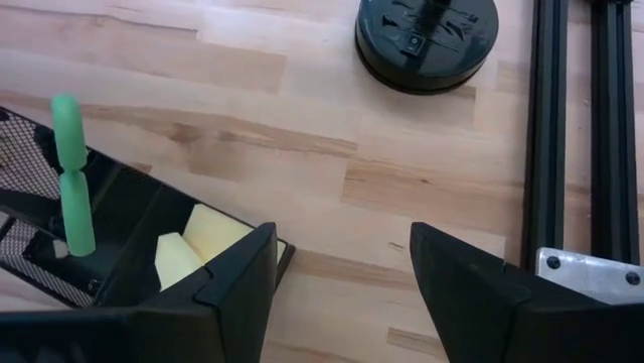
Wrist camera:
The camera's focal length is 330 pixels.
Relative to the camera, pixel 204,82 sits at a depth of 31.5 centimetres.
Relative to the camera, pixel 50,55 sits at a depth of 32.9 centimetres.
Pixel 284,211 appears at a camera distance of 28.1 centimetres.
In this image, the depth of pixel 574,198 is roughly 27.4 centimetres.
The estimated depth of pixel 386,256 from the camera is 26.8 centimetres.
Pixel 433,200 appears at a camera distance of 27.9 centimetres.
The estimated distance from pixel 554,277 to pixel 433,200 is 10.1 centimetres.
